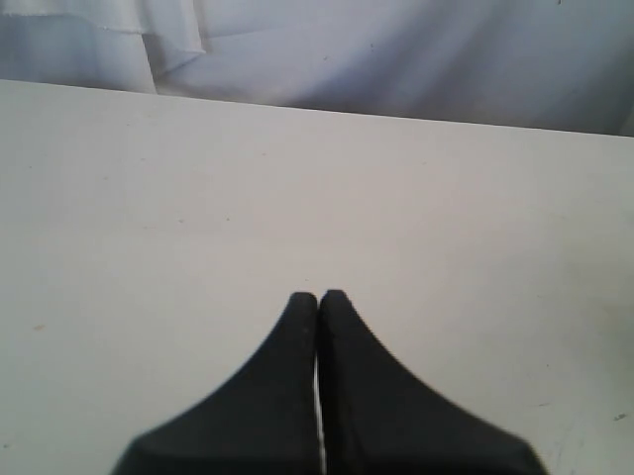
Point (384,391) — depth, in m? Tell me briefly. The z-distance from the camera to point (384,391) is 0.073 meters.
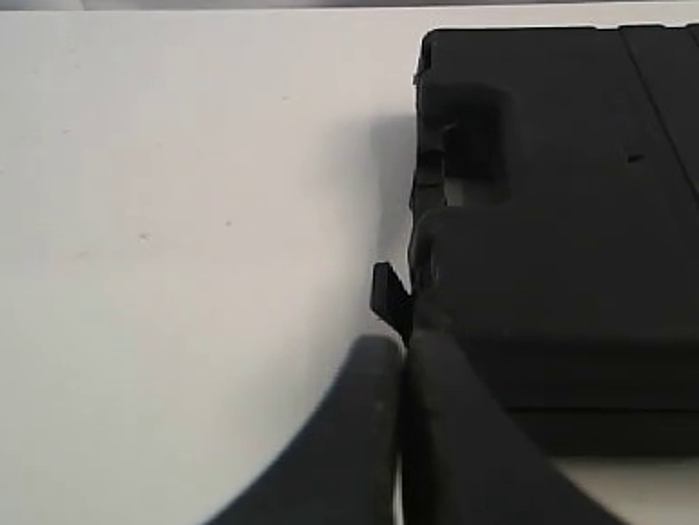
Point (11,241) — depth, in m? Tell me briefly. The z-distance from the camera to point (11,241) is 0.463 meters.
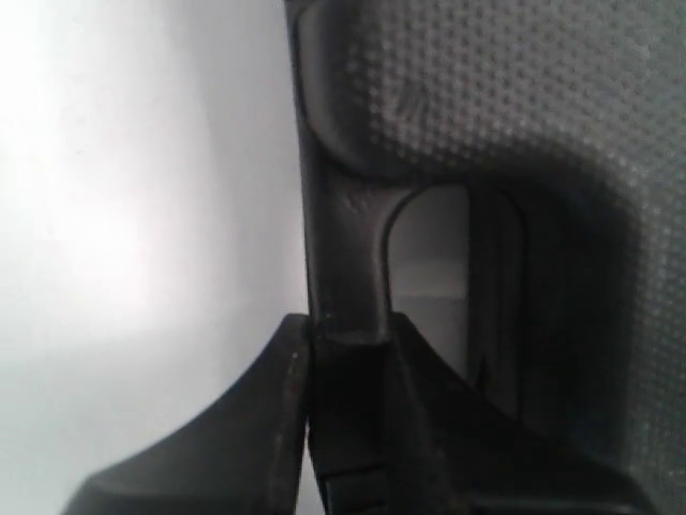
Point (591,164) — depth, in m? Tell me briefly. The z-distance from the camera to point (591,164) is 0.074 meters.
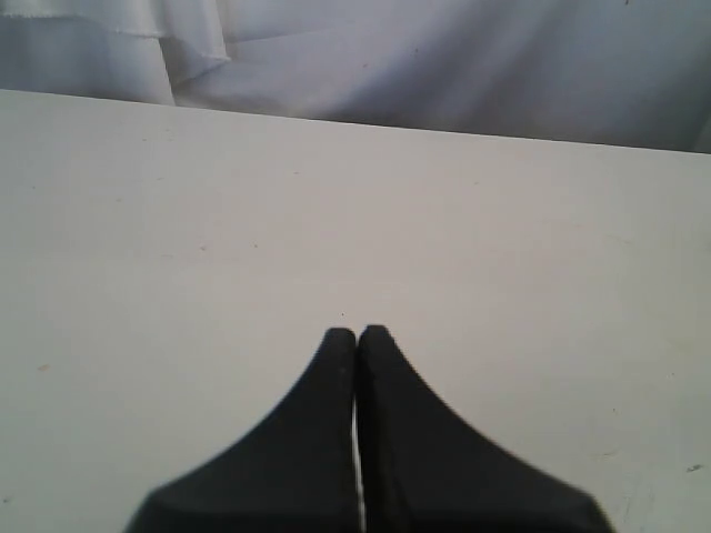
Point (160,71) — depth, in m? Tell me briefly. The z-distance from the camera to point (160,71) is 0.813 meters.
